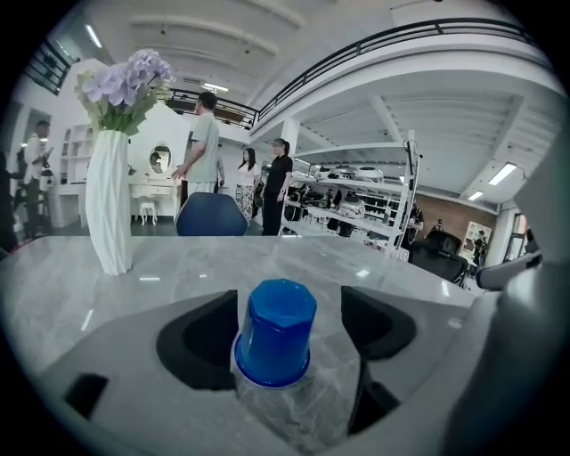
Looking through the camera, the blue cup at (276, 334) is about 6.7 cm away.
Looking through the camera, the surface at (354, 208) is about 151.4 cm away.
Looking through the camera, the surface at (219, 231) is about 78.5 cm away.
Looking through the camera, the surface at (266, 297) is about 8.8 cm away.
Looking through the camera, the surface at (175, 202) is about 203.0 cm away.
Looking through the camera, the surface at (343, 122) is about 232.9 cm away.
